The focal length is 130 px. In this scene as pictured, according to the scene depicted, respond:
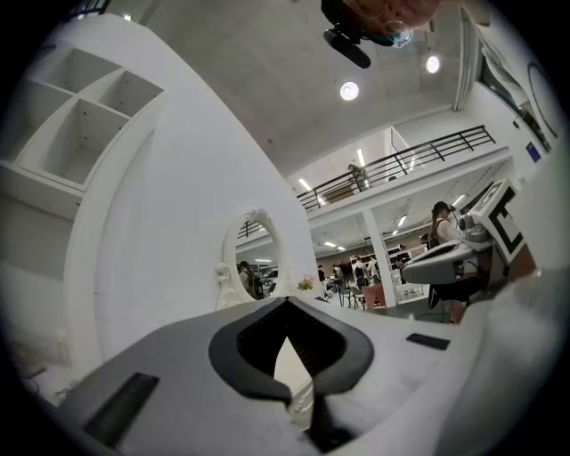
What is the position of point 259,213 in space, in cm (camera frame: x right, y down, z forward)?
(-19.1, -11.0, 99.5)

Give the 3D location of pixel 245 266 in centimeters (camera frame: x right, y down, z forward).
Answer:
(-25.0, 24.6, 81.1)

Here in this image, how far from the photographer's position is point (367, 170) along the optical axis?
12.212 ft

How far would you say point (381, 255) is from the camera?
2.65 meters

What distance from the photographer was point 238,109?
334.9 cm

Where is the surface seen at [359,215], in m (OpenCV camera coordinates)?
(2.097, -0.362, 3.499)

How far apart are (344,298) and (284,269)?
3989 millimetres

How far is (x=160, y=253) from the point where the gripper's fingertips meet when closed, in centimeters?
63.9

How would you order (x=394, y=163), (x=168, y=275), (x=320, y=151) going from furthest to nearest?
(x=320, y=151), (x=394, y=163), (x=168, y=275)

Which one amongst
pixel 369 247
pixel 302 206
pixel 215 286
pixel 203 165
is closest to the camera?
pixel 215 286

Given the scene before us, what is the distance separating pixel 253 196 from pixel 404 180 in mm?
3489

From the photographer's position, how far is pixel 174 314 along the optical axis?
0.40m

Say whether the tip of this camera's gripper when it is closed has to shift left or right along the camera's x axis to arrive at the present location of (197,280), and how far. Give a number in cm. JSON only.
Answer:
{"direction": "left", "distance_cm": 42.3}

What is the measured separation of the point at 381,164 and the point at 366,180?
0.85 meters

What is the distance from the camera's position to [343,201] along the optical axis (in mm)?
3430

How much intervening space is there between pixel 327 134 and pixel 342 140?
1.925ft

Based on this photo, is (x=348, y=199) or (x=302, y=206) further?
(x=348, y=199)

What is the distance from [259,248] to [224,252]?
1.006 ft

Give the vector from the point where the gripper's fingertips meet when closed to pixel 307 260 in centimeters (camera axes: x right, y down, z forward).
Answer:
(25.7, 32.9, 142.3)

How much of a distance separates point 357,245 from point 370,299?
3580 mm

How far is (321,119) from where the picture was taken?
3603 mm

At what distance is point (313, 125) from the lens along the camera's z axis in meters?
3.78

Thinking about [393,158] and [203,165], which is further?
[393,158]

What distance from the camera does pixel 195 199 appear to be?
2.171 feet

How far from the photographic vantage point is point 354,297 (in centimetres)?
352.7

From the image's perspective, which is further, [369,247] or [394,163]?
[369,247]

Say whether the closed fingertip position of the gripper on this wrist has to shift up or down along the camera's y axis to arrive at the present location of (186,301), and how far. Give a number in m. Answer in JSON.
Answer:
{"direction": "down", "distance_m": 0.272}
